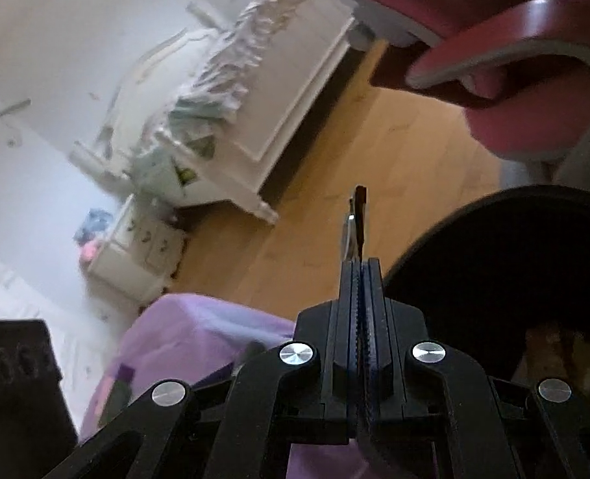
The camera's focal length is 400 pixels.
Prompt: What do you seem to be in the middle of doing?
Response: Probably putting a small, thin item into a black container

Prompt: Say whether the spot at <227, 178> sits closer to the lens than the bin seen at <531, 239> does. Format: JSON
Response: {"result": false}

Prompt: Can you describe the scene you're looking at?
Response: I'm in what looks like a bedroom with a wood-toned floor, white furniture and a bed-like piece with bedding on it, all tilted in my view. My dark gripper fingers are closed in front of a round black container on the right, with a purple surface below on the left. Something red and padded-looking is at the upper right.

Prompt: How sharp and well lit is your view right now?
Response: Dim and rather soft, with a blurry background

